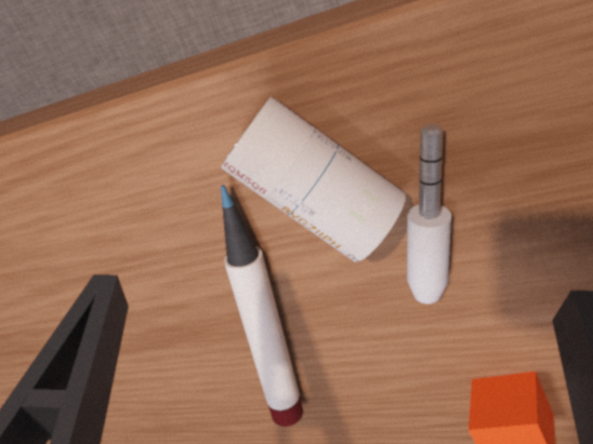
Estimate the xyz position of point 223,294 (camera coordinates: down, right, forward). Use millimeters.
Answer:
(28, -29, 249)

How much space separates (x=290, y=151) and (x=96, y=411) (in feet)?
0.297

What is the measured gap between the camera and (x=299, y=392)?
27.1 centimetres

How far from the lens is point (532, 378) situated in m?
0.226

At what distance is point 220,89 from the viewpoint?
0.648 ft

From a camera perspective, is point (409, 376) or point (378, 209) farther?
point (409, 376)

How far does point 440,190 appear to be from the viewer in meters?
0.197

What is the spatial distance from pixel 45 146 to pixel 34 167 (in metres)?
0.013

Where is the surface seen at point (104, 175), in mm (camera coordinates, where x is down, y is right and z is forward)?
(-17, -70, 231)

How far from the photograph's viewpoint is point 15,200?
0.251m

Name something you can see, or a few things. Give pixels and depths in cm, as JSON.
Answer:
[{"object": "plug", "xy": [429, 224], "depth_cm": 19.1}, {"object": "marker", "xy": [260, 317], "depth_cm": 23.2}, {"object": "block", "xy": [513, 422], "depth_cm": 21.5}, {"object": "battery", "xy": [315, 180], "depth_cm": 17.9}]

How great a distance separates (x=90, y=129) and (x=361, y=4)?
0.334 ft

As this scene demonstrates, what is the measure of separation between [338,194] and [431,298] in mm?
53

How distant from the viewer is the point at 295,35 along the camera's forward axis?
190 millimetres

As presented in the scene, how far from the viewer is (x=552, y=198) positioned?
18.8cm

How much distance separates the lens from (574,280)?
202 millimetres

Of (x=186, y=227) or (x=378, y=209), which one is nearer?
(x=378, y=209)
